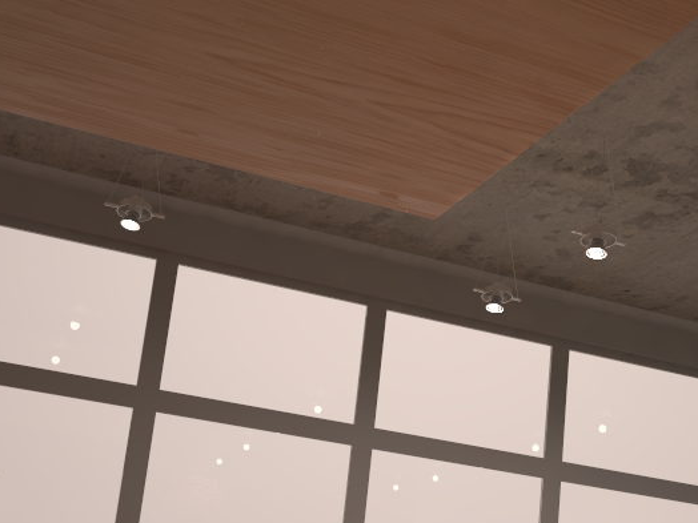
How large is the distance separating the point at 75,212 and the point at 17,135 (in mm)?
416

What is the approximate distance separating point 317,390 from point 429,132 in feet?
9.27

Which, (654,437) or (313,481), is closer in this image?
(313,481)

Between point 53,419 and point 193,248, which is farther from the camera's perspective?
point 193,248

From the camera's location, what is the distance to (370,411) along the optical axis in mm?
5523

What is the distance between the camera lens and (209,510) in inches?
202

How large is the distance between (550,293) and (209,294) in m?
1.80

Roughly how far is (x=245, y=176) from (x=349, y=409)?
1.19 m

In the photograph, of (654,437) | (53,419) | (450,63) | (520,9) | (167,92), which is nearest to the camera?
(520,9)

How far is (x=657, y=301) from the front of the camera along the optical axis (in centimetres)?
610

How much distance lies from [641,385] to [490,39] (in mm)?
4056

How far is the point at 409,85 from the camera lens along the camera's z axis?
8.59 ft

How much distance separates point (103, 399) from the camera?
5119 millimetres

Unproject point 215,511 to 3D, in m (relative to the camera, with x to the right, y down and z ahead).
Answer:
(-0.59, 1.10, 5.15)

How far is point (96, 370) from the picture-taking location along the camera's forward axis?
5.15 meters

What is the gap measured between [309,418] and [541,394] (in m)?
1.25

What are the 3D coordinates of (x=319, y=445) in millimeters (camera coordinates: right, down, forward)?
(-139, 849, 5397)

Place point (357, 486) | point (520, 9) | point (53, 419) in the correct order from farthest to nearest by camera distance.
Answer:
point (357, 486), point (53, 419), point (520, 9)

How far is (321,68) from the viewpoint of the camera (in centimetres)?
259

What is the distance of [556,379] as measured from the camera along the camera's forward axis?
5.92 m

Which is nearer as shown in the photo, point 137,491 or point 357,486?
point 137,491

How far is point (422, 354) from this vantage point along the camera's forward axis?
18.7 feet

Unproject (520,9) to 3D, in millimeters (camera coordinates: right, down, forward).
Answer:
(328, -477, 2283)
